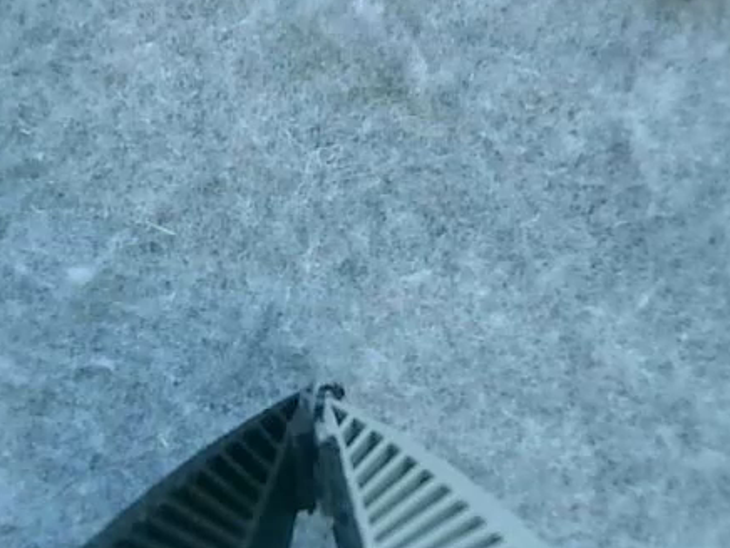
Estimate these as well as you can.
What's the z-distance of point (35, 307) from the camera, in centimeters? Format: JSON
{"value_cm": 13.5}
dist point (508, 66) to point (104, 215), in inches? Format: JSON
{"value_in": 3.0}
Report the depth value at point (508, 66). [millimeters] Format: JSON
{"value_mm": 137}
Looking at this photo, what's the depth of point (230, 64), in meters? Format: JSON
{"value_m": 0.139}
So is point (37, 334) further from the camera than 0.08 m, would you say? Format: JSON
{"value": true}
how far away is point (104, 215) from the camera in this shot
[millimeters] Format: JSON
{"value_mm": 137}
